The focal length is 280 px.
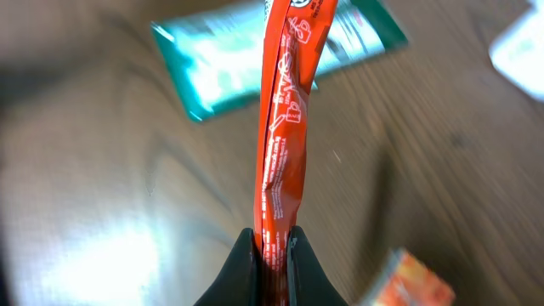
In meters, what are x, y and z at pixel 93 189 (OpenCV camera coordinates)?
(-0.178, 0.039, 0.277)

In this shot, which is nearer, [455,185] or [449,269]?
[449,269]

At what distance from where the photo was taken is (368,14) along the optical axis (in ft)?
1.22

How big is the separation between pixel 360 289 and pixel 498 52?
351 mm

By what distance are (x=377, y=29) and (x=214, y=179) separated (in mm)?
287

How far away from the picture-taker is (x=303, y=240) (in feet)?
0.27

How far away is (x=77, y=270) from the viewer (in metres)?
0.25

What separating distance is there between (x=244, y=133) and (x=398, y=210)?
0.18 m

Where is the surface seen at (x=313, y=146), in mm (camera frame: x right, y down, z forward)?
(49, -6, 306)

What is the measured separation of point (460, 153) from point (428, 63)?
12.7cm

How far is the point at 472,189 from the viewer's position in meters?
0.29

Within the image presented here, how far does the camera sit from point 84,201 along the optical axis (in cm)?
27.3

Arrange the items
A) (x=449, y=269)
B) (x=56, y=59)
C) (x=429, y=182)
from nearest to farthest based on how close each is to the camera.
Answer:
(x=449, y=269) → (x=429, y=182) → (x=56, y=59)

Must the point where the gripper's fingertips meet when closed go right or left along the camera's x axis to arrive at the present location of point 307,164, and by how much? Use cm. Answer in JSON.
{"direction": "right", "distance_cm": 4.1}

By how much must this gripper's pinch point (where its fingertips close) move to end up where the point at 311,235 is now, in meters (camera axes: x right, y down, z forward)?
(0.042, 0.048, 0.176)

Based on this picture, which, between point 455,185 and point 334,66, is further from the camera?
point 334,66

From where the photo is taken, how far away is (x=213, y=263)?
25.8 centimetres

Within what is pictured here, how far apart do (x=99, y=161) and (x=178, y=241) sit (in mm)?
123

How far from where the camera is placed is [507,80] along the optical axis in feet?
1.16

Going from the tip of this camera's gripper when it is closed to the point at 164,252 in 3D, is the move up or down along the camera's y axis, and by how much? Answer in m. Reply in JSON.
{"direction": "down", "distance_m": 0.061}

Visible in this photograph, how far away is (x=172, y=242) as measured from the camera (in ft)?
0.86

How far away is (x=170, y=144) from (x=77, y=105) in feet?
0.39

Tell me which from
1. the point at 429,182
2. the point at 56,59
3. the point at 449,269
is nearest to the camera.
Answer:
the point at 449,269

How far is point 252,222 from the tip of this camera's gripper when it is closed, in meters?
0.18

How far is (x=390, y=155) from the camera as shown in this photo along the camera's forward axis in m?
0.31

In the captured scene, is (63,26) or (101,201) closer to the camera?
(101,201)

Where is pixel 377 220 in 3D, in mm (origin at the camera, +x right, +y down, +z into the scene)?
(110, 70, 279)
